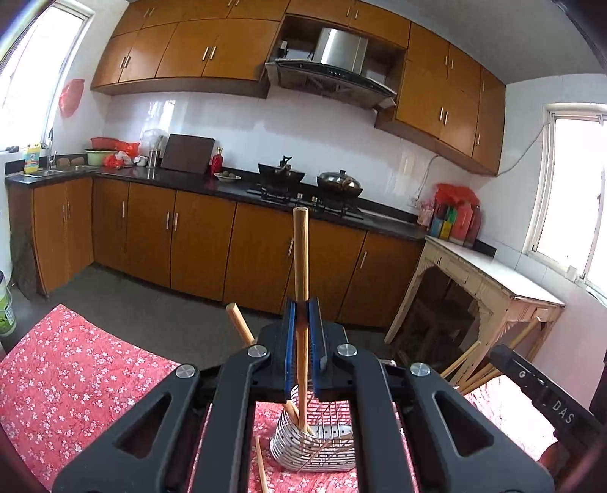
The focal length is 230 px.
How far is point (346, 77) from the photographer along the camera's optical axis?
3.714ft

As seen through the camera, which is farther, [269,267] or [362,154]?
[362,154]

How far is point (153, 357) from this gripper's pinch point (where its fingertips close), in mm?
344

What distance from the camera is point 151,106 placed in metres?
1.454

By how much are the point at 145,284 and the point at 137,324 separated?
17.66 inches

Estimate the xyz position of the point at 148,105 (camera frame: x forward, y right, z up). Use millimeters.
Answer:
(1449, -1357, 1238)

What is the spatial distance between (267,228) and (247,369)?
4.036ft

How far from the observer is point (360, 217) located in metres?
1.487

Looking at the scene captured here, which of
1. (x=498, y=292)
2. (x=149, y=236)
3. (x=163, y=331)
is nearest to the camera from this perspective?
(x=498, y=292)

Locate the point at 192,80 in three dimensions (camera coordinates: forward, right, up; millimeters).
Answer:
(1190, -770, 1151)

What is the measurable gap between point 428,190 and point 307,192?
1119 millimetres

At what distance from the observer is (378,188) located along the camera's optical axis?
1795 mm

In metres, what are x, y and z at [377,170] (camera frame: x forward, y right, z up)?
(1.748, 0.600, 0.611)

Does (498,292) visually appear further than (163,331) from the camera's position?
No

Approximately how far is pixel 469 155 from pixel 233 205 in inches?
68.91

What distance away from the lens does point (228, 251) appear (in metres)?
1.308

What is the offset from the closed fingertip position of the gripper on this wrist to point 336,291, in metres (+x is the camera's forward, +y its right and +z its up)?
(1.305, 0.211, -0.246)

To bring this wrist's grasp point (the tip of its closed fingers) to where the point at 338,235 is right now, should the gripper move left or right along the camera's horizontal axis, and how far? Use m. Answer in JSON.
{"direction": "right", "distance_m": 0.199}

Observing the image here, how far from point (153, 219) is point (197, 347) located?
795mm

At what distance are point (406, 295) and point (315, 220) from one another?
2.518 ft

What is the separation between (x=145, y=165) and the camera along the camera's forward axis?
1526 mm

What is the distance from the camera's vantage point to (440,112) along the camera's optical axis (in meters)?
1.266

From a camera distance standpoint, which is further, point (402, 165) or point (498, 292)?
point (402, 165)

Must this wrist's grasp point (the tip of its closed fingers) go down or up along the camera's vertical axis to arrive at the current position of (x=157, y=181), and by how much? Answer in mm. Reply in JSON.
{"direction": "up", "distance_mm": 420}

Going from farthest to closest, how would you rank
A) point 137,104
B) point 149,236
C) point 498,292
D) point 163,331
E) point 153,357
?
point 137,104 → point 149,236 → point 163,331 → point 498,292 → point 153,357

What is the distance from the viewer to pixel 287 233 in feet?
4.242

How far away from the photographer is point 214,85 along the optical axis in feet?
4.216
